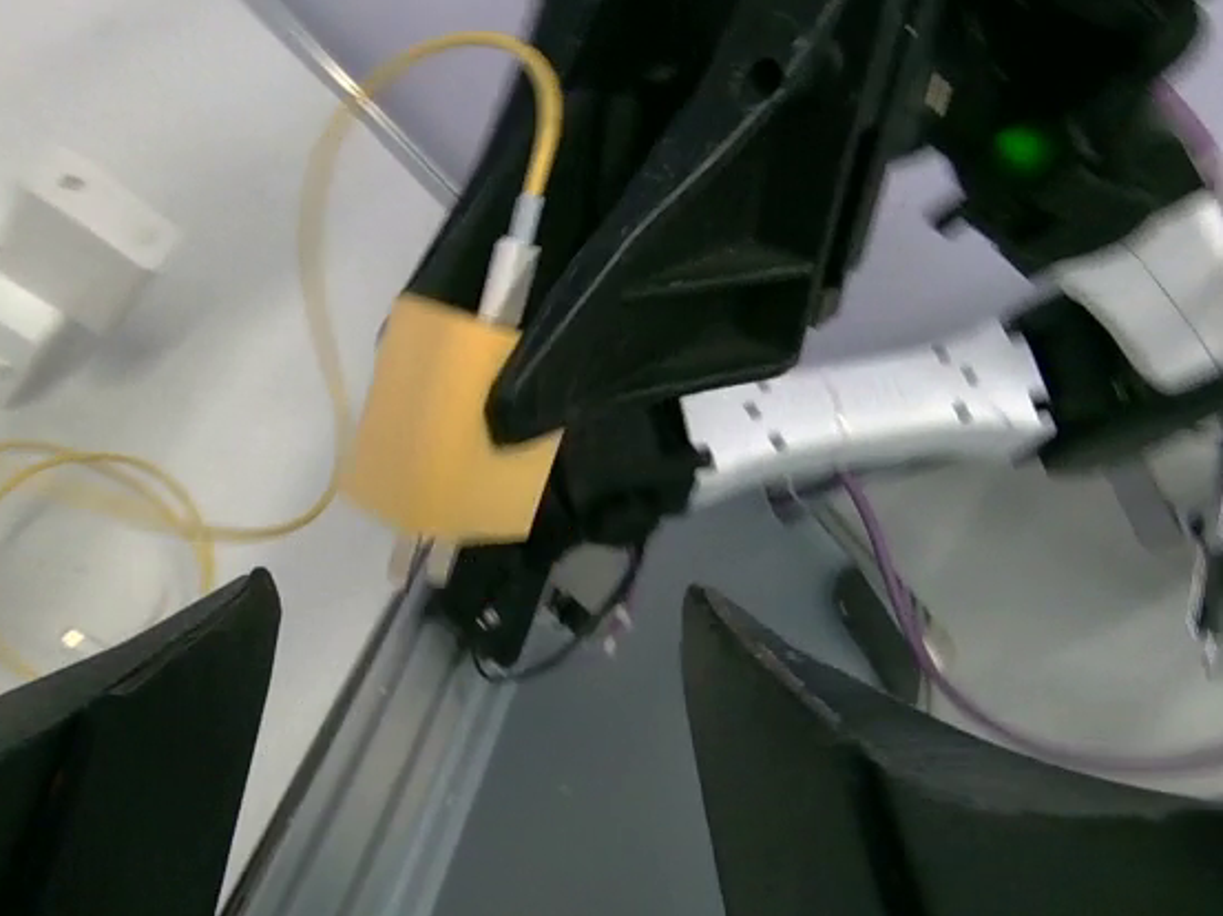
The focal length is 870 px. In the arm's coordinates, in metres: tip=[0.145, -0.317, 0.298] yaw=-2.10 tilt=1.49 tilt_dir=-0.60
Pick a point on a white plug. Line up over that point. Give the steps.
White plug: pixel (80, 242)
Spot straight below the gripper: (22, 845)
Gap right in the picture ~ -0.067 m (as if seen from straight overhead; perspective puts the point's pixel right of the landing spot)
Gap up in the picture ~ 0.194 m
Picture right, in the arm's axes = (cos(yaw), sin(yaw)) = (cos(-2.10), sin(-2.10)) = (-0.505, -0.863)
Picture up, in the arm's axes = (-sin(yaw), cos(yaw)) = (0.863, -0.505)
Move = gap right * picture right + gap up * picture up = -0.067 * (-0.505, -0.863) + 0.194 * (0.863, -0.505) = (0.201, -0.040) m
New position = tip + move = (0.145, -0.317) + (0.201, -0.040) = (0.346, -0.357) m
Distance to move = sqrt(0.201**2 + (-0.040)**2) = 0.205 m
Lined up before moving (within 0.02 m)? 0.205 >= 0.02, so no
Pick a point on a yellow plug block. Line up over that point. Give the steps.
Yellow plug block: pixel (430, 470)
Spot straight below the gripper: (22, 845)
Gap right in the picture ~ -0.011 m (as if seen from straight overhead; perspective puts the point's pixel right of the landing spot)
Gap up in the picture ~ 0.024 m
Picture right, in the arm's axes = (cos(yaw), sin(yaw)) = (cos(-2.10), sin(-2.10)) = (-0.505, -0.863)
Picture up, in the arm's axes = (-sin(yaw), cos(yaw)) = (0.863, -0.505)
Move = gap right * picture right + gap up * picture up = -0.011 * (-0.505, -0.863) + 0.024 * (0.863, -0.505) = (0.026, -0.003) m
New position = tip + move = (0.145, -0.317) + (0.026, -0.003) = (0.171, -0.320) m
Distance to move = sqrt(0.026**2 + (-0.003)**2) = 0.026 m
Lined up before moving (within 0.02 m)? 0.026 >= 0.02, so no
